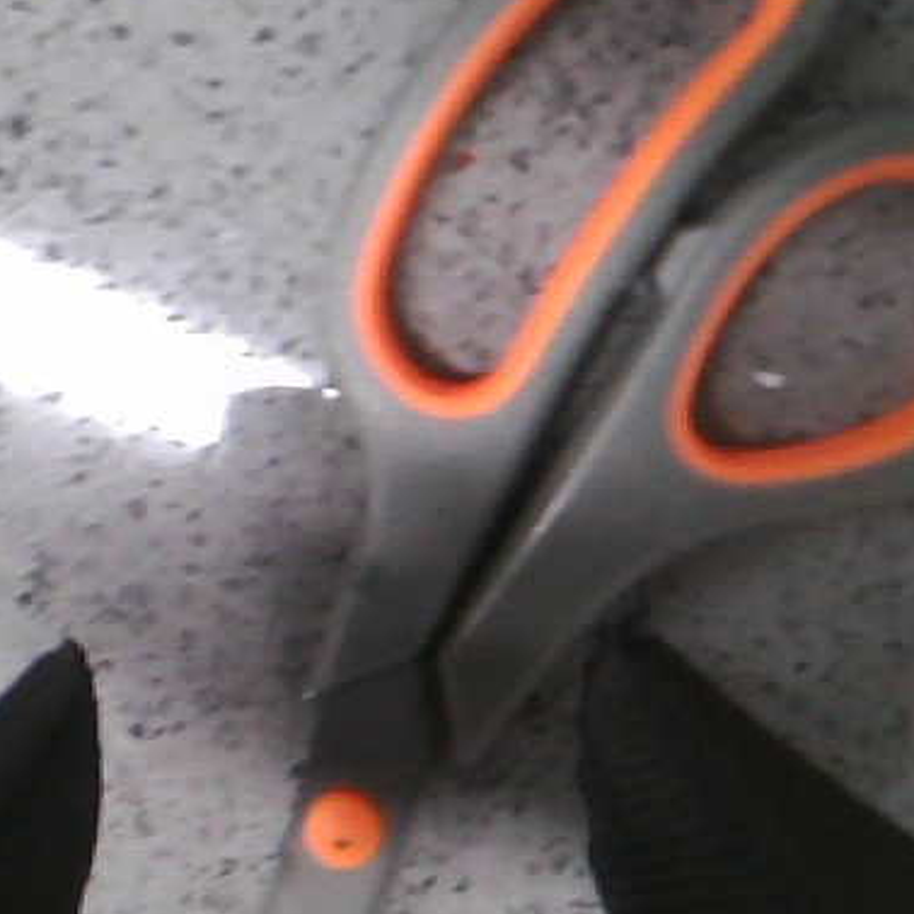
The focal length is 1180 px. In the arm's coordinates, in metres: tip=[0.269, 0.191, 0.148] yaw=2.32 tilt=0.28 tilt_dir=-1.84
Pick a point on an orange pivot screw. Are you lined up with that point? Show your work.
Orange pivot screw: at (342, 828)
Spot straight below the gripper: (390, 632)
Error right in the picture ≈ -0.006 m
Error up in the picture ≈ -0.023 m
Picture right, in the arm's axes = (cos(yaw), sin(yaw)) = (cos(2.32), sin(2.32)) = (-0.681, 0.732)
Picture up, in the arm's axes = (-sin(yaw), cos(yaw)) = (-0.732, -0.681)
Move = error right × picture right + error up × picture up = -0.006 × (-0.681, 0.732) + (-0.023) × (-0.732, -0.681) = (0.021, 0.011) m
Target = tip + move = (0.269, 0.191) + (0.021, 0.011) = (0.290, 0.202) m
Length of the move = √(0.021² + 0.011²) = 0.024 m
Lined up (within 0.02 m)? 0.024 ≥ 0.02, so no
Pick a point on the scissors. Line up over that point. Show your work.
Scissors: at (535, 380)
Spot straight below the gripper: (390, 632)
Error right in the picture ≈ 0.018 m
Error up in the picture ≈ 0.032 m
Picture right, in the arm's axes = (cos(yaw), sin(yaw)) = (cos(2.32), sin(2.32)) = (-0.681, 0.732)
Picture up, in the arm's axes = (-sin(yaw), cos(yaw)) = (-0.732, -0.681)
Move = error right × picture right + error up × picture up = 0.018 × (-0.681, 0.732) + 0.032 × (-0.732, -0.681) = (-0.036, -0.009) m
Target = tip + move = (0.269, 0.191) + (-0.036, -0.009) = (0.233, 0.182) m
Length of the move = √((-0.036)² + (-0.009)²) = 0.037 m
Already lined up (within 0.02 m)? 0.037 ≥ 0.02, so no
